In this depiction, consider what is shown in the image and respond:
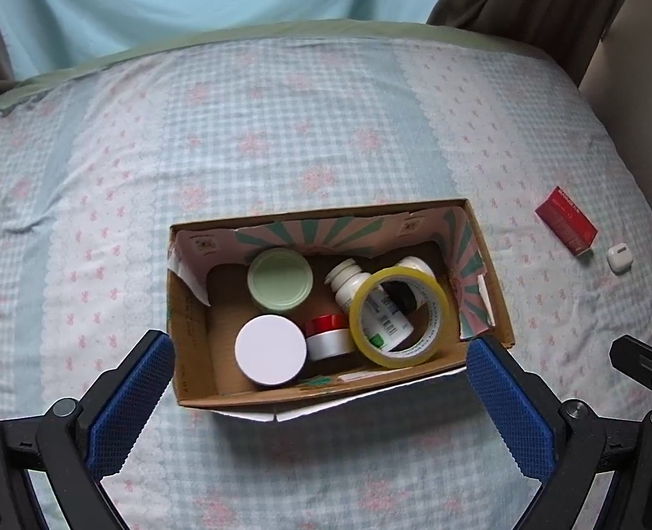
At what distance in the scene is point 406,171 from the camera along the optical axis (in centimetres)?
47.5

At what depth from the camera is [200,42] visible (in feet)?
1.820

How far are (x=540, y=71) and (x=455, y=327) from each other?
0.656 metres

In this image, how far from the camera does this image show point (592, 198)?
19.09 inches

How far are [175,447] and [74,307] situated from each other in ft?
0.734

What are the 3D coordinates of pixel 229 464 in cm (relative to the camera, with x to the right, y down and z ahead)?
(-10.4, 22.1, 32.5)

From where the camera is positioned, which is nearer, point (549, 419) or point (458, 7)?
point (549, 419)

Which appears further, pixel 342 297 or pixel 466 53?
pixel 466 53

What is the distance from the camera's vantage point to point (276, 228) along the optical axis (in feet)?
1.126

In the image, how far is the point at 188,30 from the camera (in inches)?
29.18

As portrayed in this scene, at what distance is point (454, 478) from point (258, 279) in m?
0.325

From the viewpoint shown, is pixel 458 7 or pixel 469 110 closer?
pixel 469 110

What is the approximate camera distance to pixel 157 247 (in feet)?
1.345

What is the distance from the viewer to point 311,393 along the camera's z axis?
0.898 feet

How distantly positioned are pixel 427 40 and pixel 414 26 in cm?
6.7

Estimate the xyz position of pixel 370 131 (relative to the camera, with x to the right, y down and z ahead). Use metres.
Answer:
(0.068, -0.203, 0.498)

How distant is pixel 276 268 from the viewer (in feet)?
1.211
